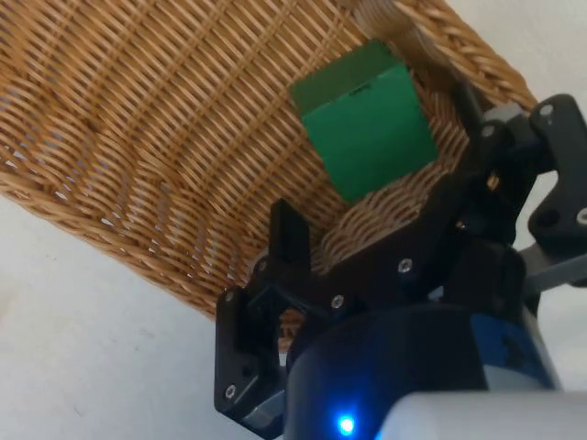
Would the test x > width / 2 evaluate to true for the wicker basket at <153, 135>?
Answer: no
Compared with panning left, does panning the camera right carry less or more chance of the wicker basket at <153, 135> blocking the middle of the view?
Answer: less
